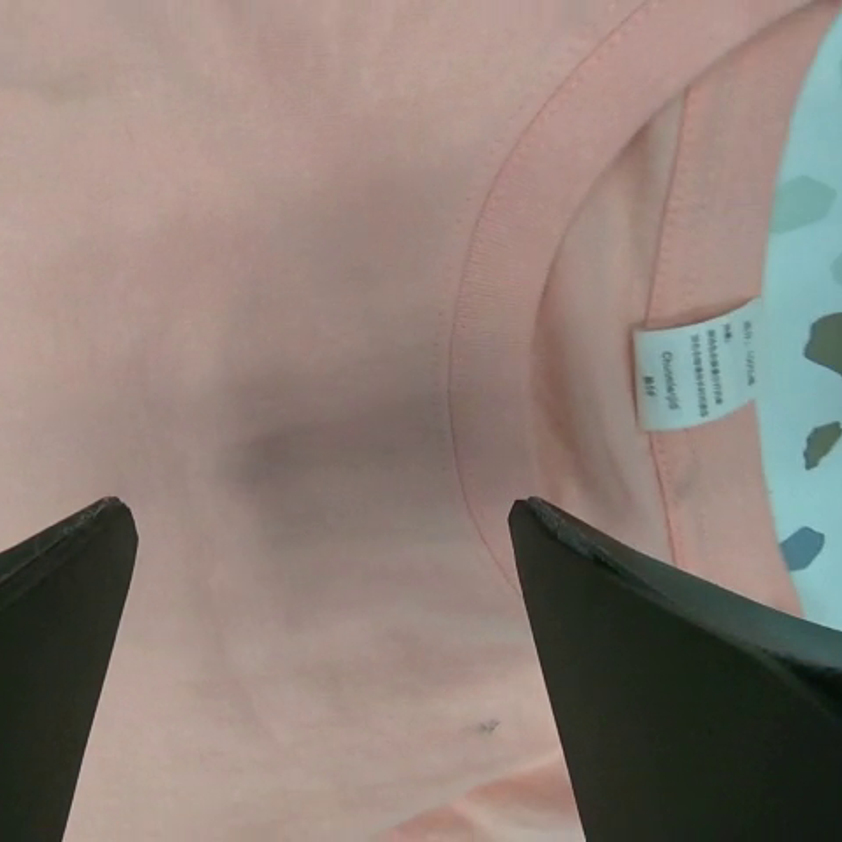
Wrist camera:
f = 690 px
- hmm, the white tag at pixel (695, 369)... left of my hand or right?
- Right.
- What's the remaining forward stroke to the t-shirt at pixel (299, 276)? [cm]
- 5.5 cm.
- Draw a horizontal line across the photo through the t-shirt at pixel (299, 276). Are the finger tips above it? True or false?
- False.
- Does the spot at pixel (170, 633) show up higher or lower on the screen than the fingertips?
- Lower.
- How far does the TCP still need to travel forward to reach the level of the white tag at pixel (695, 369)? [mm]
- 40 mm.
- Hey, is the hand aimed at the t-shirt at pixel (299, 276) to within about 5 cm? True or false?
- True.
